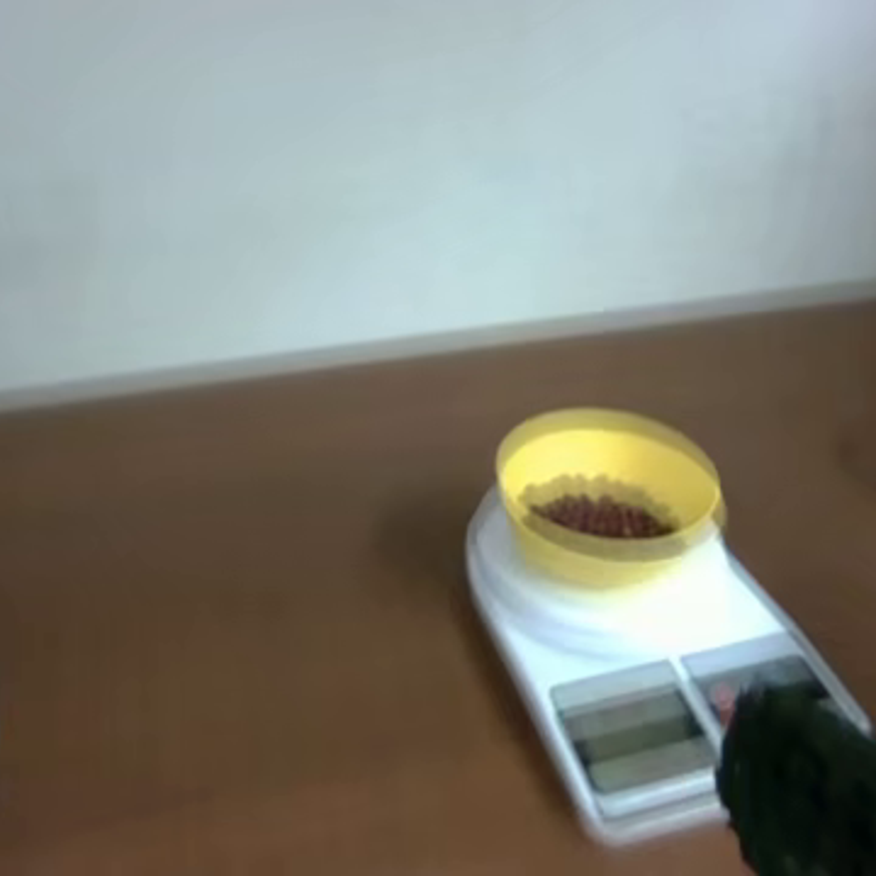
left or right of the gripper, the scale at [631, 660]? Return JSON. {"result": "right"}
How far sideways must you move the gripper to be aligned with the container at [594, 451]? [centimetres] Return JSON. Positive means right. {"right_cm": 13.7}
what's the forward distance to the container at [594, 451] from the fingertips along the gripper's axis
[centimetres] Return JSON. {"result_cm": 36.1}
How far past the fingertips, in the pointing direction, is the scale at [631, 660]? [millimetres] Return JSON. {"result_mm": 247}
